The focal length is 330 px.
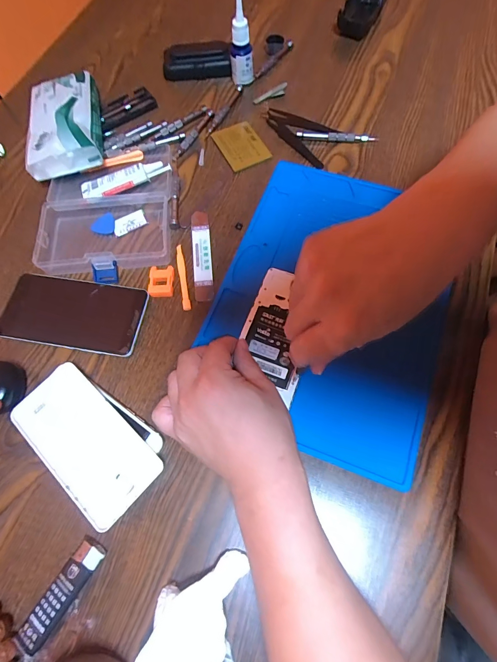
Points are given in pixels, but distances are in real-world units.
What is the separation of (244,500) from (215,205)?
325mm

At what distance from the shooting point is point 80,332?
0.34 m

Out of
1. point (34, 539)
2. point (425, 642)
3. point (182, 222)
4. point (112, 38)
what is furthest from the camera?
point (112, 38)

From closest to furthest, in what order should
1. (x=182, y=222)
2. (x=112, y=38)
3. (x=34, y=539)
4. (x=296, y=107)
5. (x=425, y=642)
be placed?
1. (x=425, y=642)
2. (x=34, y=539)
3. (x=182, y=222)
4. (x=296, y=107)
5. (x=112, y=38)

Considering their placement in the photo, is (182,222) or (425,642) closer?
(425,642)

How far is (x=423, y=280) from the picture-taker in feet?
0.65

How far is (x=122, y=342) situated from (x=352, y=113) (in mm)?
425

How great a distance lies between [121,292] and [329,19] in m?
0.54

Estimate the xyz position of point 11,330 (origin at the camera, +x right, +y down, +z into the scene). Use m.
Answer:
(-0.251, -0.001, 0.345)

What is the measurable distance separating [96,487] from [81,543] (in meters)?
0.04

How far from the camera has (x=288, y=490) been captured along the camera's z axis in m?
0.23

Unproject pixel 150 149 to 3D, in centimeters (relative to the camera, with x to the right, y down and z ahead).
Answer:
(-13.1, -24.3, 43.5)

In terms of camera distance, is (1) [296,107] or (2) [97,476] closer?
(2) [97,476]

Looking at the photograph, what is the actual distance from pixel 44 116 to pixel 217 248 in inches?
11.45

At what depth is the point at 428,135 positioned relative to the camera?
0.42 metres

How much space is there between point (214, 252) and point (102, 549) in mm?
305

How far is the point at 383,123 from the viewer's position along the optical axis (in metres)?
0.44

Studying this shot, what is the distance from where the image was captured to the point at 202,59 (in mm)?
475

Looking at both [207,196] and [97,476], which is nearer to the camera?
[97,476]

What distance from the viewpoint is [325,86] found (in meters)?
0.48

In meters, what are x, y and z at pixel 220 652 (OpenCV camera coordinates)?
(-0.021, 0.236, 0.239)

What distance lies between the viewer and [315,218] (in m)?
0.39

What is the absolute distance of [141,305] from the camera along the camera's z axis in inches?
13.69
